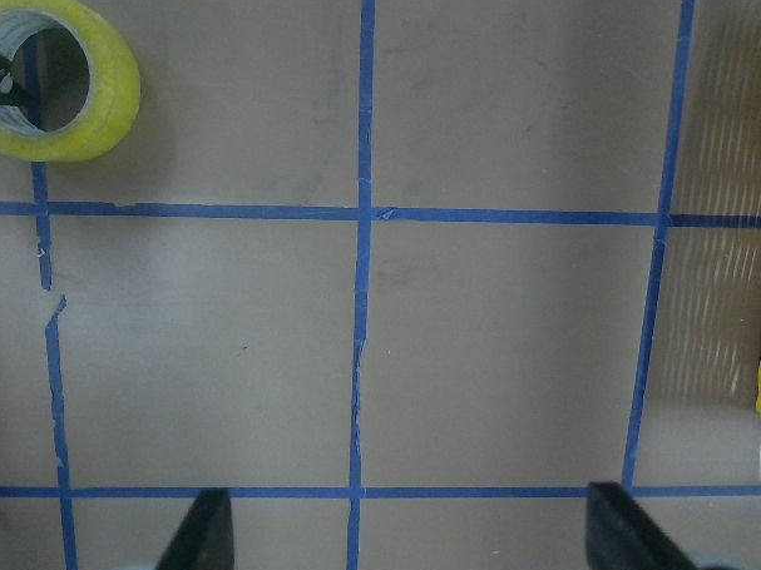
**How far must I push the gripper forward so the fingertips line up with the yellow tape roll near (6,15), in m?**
0.235 metres.

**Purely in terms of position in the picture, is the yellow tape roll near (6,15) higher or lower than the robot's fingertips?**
Higher.

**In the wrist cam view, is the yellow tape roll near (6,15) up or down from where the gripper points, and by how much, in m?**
Up: 0.215 metres.

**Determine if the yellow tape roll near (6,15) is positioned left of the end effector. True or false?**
True.

